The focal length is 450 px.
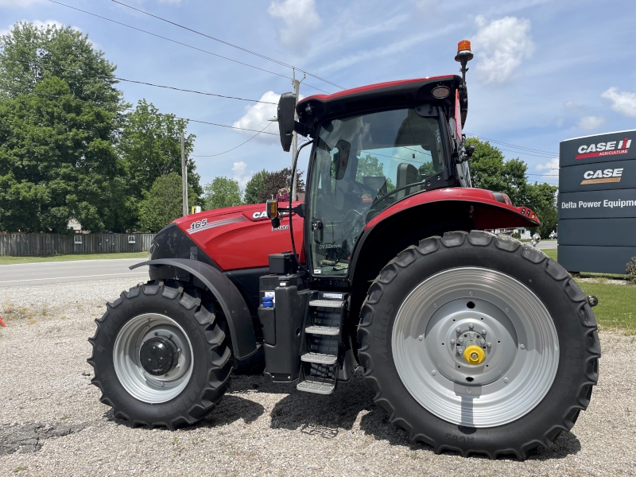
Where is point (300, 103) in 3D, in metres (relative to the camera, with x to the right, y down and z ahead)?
(-0.14, -1.05, 3.47)

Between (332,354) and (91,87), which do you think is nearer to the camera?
(332,354)

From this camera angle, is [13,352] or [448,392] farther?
[13,352]

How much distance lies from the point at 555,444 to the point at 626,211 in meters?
11.4

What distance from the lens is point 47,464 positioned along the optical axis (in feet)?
9.09

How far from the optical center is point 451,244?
2.86m

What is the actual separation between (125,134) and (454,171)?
41.3 metres

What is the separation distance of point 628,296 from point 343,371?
874 cm

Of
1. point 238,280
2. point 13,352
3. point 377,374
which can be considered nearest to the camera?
point 377,374

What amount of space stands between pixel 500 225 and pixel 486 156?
50.2 meters

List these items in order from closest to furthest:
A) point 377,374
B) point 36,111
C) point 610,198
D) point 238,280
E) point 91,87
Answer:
point 377,374
point 238,280
point 610,198
point 36,111
point 91,87

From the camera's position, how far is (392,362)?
291cm

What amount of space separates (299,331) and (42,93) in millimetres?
32169

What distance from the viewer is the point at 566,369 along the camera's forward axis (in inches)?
104

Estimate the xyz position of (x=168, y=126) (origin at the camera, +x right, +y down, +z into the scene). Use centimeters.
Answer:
(-1461, -1103, 4381)

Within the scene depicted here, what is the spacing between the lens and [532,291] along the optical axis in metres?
2.75

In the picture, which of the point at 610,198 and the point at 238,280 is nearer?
the point at 238,280

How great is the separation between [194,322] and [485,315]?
2046 mm

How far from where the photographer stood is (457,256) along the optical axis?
2844 millimetres

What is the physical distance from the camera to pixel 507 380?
9.32 ft

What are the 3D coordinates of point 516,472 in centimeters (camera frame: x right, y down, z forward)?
(113, 133, 254)

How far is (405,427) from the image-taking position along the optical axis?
2840mm

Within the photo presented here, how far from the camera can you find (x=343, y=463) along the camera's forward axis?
2.72 m
